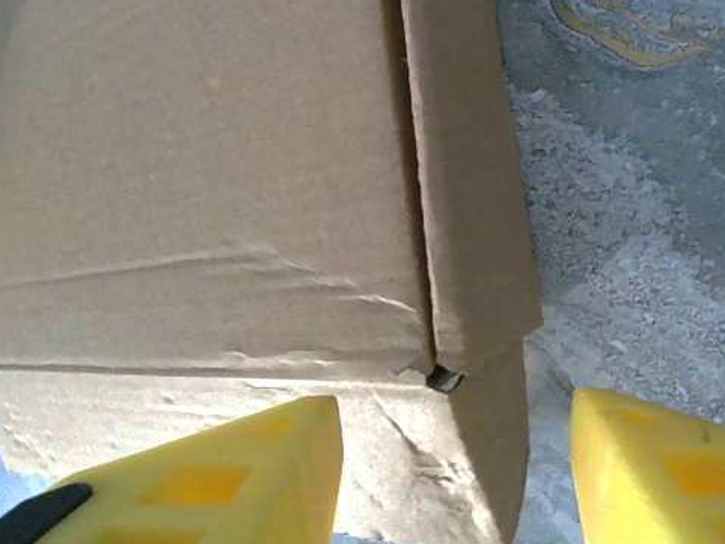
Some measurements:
The lateral move that lines the hand up with the box at column 193, row 137 is 57 mm left.
Measured along the approach axis, the fingertips are short of the box at column 193, row 137 by 53 mm.
